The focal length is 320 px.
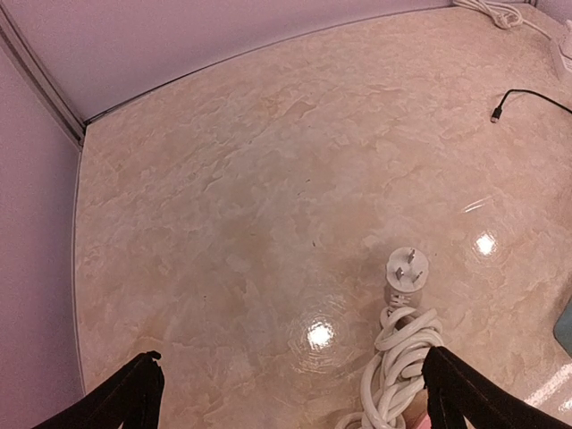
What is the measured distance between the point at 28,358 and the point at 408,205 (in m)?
0.423

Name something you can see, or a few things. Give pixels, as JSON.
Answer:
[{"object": "white coiled cable", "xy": [399, 344]}]

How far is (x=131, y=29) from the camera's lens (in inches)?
16.01

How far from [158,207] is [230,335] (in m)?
0.172

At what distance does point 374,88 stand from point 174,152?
27.7cm

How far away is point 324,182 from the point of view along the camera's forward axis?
324mm

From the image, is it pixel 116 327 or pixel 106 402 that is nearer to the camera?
pixel 106 402

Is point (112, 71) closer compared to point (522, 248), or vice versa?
point (522, 248)

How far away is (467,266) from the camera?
0.252 meters

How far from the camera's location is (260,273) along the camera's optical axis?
28.3 centimetres

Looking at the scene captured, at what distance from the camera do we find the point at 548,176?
0.282 meters

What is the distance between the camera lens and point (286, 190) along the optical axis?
32.7cm

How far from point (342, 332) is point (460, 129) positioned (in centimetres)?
27.6

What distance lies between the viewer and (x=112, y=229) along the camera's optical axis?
33.9 cm

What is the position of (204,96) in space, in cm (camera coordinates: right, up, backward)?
(-12.5, 17.9, -44.3)

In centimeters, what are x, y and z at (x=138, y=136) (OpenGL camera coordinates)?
(-21.7, 11.6, -42.0)

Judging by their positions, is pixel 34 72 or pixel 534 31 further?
pixel 534 31

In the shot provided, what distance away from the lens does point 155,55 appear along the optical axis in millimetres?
463
